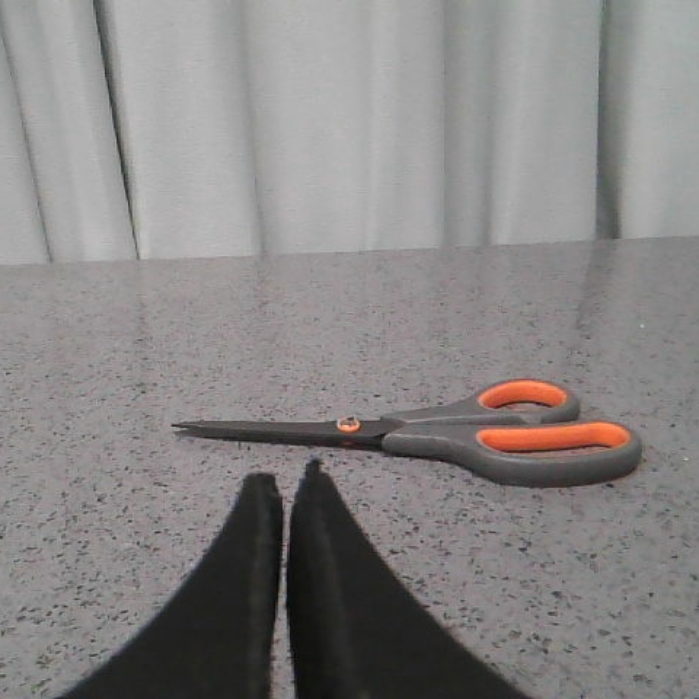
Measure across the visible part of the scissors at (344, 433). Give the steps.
Real size ~ 19.8 cm
Opposite edges: (181, 433), (632, 433)
Size in the image = 632 - 181 = 451 px
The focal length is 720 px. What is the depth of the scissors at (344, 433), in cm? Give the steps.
Depth = focal length * real size / size in the image = 720 * 19.8 / 451 = 31.6 cm
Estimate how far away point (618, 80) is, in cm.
60.3
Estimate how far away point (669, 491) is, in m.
0.284
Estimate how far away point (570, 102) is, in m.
0.585
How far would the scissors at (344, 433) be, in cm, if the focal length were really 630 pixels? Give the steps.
Depth = focal length * real size / size in the image = 630 * 19.8 / 451 = 27.7 cm
